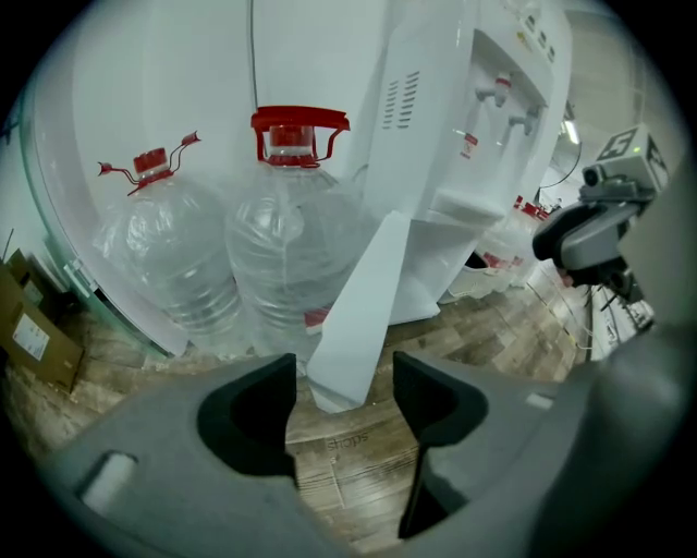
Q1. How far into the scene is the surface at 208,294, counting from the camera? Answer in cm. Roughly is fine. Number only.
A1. 26

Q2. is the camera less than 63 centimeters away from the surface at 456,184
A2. Yes

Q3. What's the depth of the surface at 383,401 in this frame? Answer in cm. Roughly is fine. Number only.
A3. 38

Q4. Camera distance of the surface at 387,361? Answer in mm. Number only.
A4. 465

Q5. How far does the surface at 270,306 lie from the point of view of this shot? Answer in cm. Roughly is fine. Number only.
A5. 26

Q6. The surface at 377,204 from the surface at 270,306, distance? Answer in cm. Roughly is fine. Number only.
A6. 34

